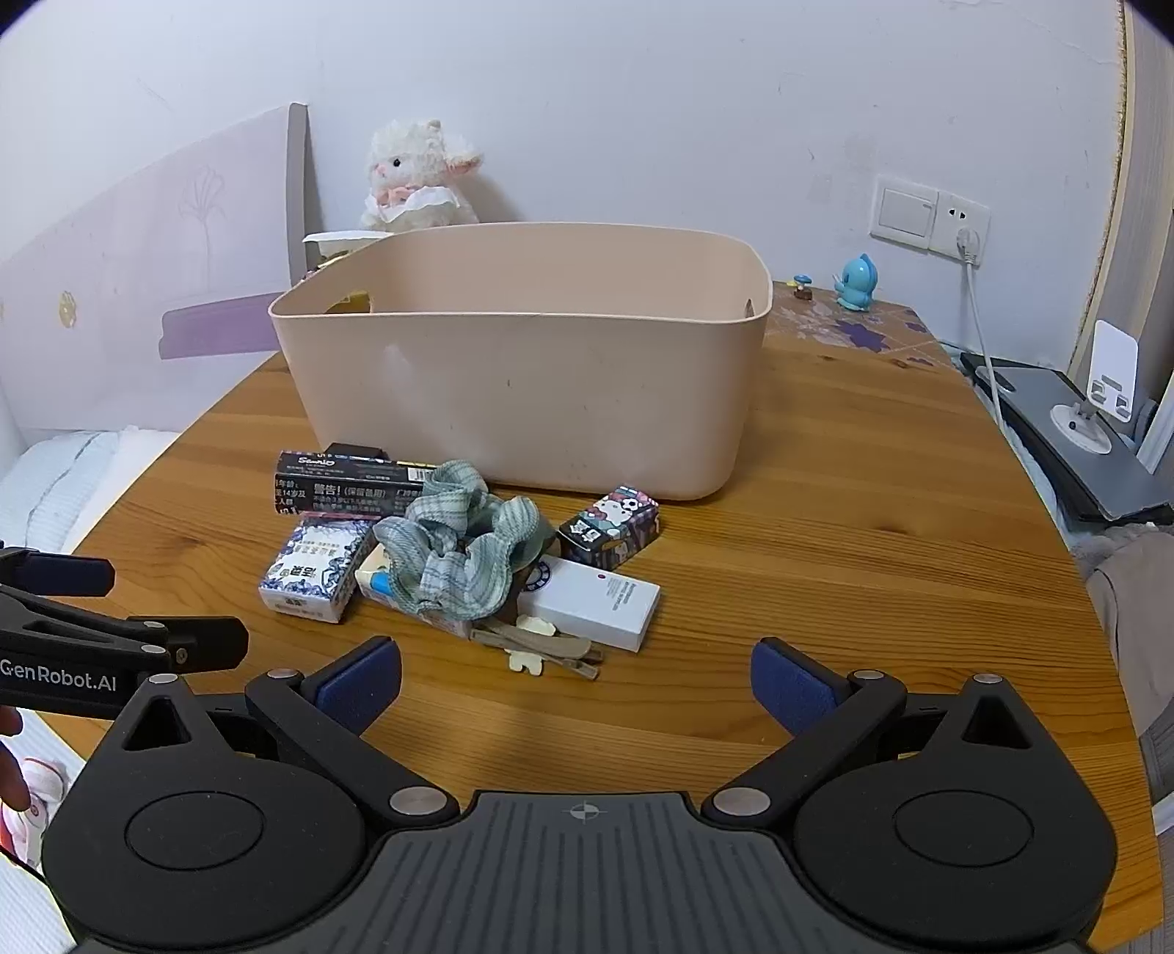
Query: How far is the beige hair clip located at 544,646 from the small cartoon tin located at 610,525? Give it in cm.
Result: 7.0 cm
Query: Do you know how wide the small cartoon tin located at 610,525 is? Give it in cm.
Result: 3.3 cm
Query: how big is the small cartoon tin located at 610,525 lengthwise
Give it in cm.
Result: 5.4 cm
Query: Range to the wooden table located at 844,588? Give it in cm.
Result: 26.5 cm
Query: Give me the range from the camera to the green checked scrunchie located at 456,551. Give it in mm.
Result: 236 mm
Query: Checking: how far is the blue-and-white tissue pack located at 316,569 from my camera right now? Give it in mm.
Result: 252 mm
